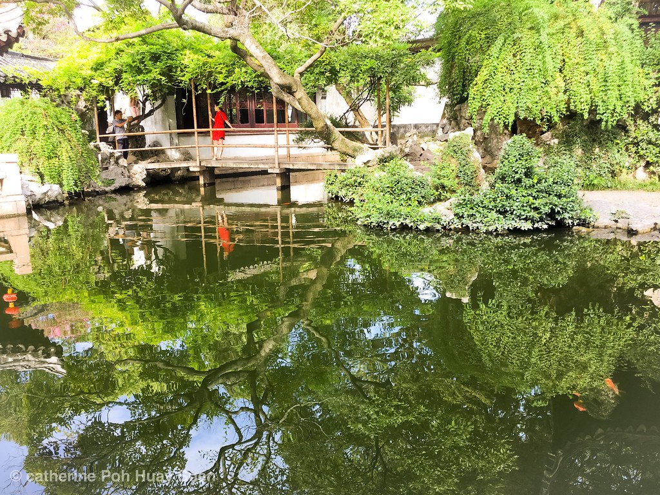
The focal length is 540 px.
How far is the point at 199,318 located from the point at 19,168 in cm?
914

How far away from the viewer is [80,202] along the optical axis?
46.7ft

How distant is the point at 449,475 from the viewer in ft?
10.3

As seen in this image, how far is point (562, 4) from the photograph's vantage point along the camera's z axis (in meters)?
10.8

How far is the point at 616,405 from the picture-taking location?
3785mm

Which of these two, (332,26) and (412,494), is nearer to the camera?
(412,494)

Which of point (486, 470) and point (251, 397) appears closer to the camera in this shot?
point (486, 470)

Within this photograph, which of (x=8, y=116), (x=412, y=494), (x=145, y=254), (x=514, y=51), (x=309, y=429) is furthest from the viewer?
(x=8, y=116)

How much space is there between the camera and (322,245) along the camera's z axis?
8.70 meters

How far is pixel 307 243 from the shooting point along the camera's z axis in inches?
348

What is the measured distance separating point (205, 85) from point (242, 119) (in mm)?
3596

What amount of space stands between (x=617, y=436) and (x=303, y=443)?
6.62ft

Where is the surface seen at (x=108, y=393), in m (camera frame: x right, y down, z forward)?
(-1.71, 1.13, 4.14)

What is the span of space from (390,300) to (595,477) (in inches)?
122

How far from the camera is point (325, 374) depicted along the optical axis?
4.34m

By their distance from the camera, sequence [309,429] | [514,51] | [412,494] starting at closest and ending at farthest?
[412,494]
[309,429]
[514,51]

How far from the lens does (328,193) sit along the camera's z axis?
13.7 meters

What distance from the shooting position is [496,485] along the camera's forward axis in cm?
305

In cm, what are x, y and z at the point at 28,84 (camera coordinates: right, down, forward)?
(-1073, -578, 1903)

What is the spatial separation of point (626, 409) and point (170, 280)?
17.2 feet

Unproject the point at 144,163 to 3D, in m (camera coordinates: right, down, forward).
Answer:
(-5.76, -2.62, 16.66)

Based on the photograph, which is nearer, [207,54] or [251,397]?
[251,397]

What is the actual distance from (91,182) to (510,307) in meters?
13.0
